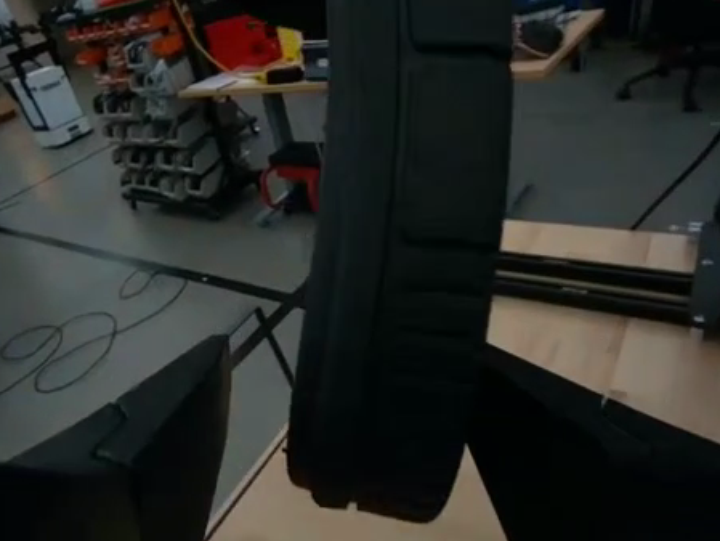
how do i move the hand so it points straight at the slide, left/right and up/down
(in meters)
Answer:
right by 0.006, up by 0.037
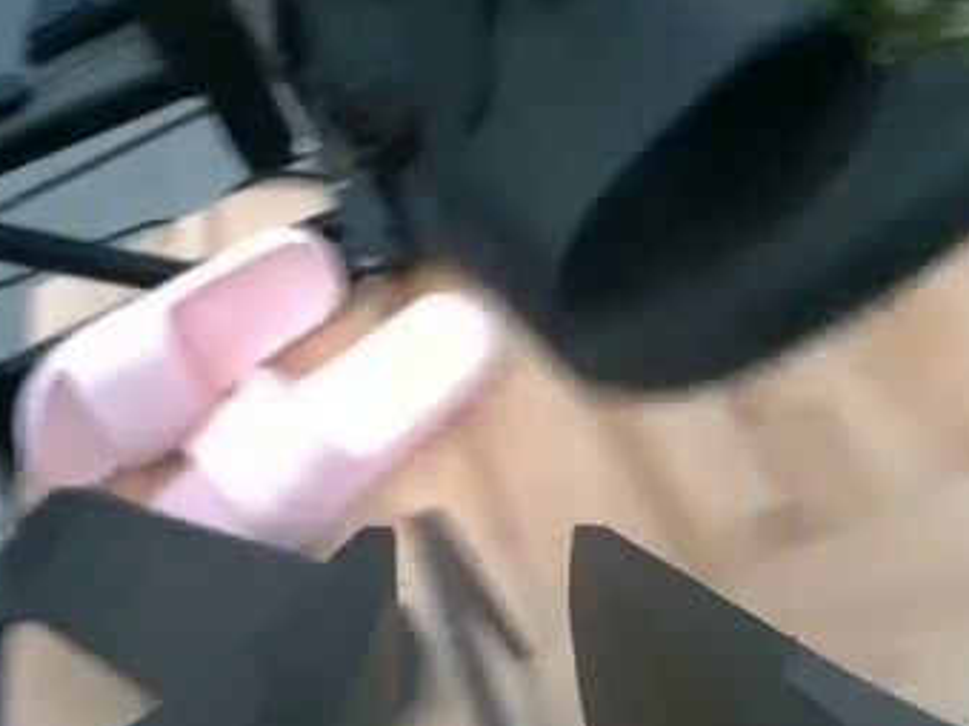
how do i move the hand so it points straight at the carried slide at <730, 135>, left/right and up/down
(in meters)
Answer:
right by 0.061, up by 0.038
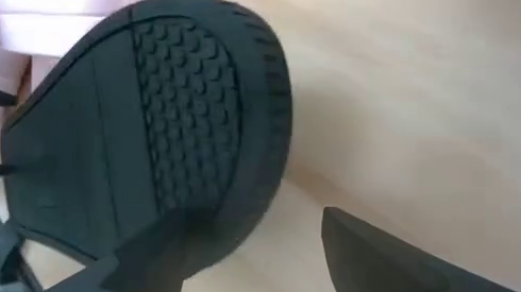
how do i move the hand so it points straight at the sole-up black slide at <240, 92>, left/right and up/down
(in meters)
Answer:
left by 0.006, up by 0.038
